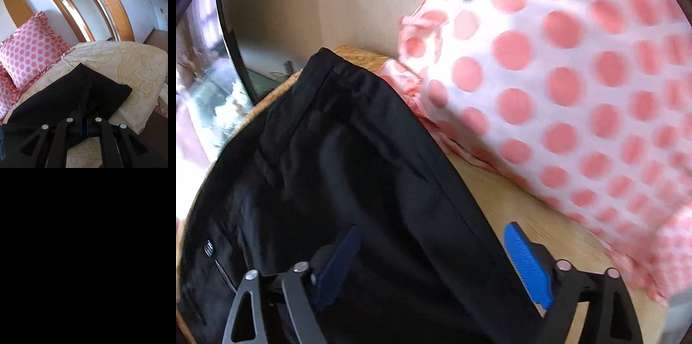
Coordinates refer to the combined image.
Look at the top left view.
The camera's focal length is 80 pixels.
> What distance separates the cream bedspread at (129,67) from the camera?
That's 0.141 meters.
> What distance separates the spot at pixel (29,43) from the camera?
That's 0.321 meters.
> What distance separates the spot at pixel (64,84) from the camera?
That's 0.171 meters.
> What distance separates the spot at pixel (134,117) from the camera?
That's 0.080 meters.
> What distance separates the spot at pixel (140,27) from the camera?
That's 1.058 meters.
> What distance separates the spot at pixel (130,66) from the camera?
That's 0.141 meters.
